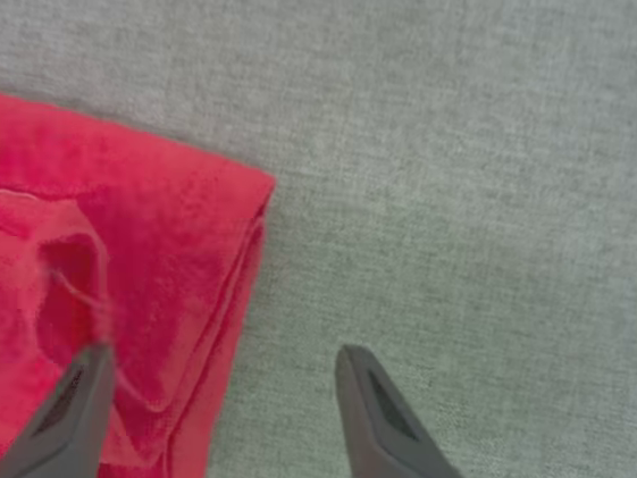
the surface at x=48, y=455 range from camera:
2.8 inches
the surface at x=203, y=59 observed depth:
5.7 inches
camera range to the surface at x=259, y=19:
5.8 inches
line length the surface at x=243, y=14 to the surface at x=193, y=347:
3.4 inches
